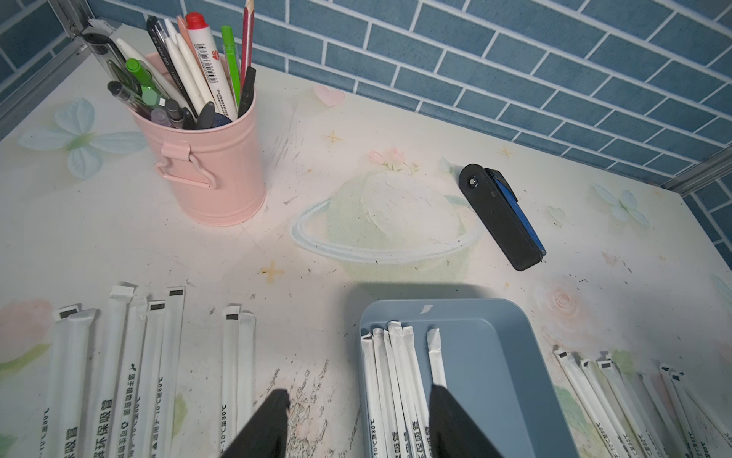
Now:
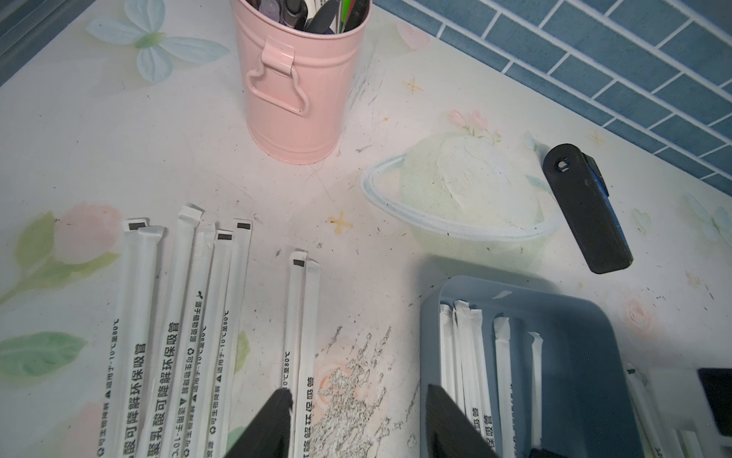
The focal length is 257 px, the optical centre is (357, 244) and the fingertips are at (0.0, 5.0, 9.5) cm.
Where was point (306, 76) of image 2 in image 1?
[206, 160]
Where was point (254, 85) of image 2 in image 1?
[165, 172]
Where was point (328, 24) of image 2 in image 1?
[213, 119]
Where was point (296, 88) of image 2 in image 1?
[199, 170]
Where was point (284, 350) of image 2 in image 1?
[221, 404]
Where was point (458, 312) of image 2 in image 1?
[391, 333]
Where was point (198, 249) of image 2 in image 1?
[131, 323]
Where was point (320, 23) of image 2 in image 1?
[204, 121]
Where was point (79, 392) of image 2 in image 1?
out of view
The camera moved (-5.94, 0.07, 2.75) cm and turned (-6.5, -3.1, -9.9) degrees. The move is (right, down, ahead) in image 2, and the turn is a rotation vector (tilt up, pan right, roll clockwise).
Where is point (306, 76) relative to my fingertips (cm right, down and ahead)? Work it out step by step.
In image 1: (206, 160)
Lens distortion: small
Corrected for the turn = (206, 160) rotated by (6.5, 3.1, 9.9) degrees = (236, 105)
Parallax in x = 236 - 306 = -70 px
Pixels from centre = 236 - 357 = -121 px
Depth = (focal length × move right - pixels from centre × move ahead) / parallax = (257 × (-5.94) - (-121) × 2.75) / (-70) = (-1526.58 - (-332.75)) / (-70) = -1193.83 / (-70) = 17.1 cm
Right of the camera ≈ -3.4 cm
Down from the camera ≈ -10.5 cm
Offset = (right, down, depth) - fingertips = (-3.4, -10.5, 17.1) - (0.0, 5.0, 9.5) = (-3.4, -15.5, 7.6) cm
If I closed now, would that point be between the fingertips? no
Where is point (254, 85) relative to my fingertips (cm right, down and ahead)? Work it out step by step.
In image 1: (165, 172)
Lens distortion: small
Corrected for the turn = (165, 172) rotated by (6.5, 3.1, 9.9) degrees = (195, 111)
Parallax in x = 195 - 254 = -59 px
Pixels from centre = 195 - 357 = -162 px
Depth = (focal length × move right - pixels from centre × move ahead) / parallax = (257 × (-5.94) - (-162) × 2.75) / (-59) = (-1526.58 - (-445.5)) / (-59) = -1081.08 / (-59) = 18.3 cm
Right of the camera ≈ -7.4 cm
Down from the camera ≈ -10.6 cm
Offset = (right, down, depth) - fingertips = (-7.4, -10.6, 18.3) - (0.0, 5.0, 9.5) = (-7.4, -15.6, 8.8) cm
If I closed now, would that point be between the fingertips? no
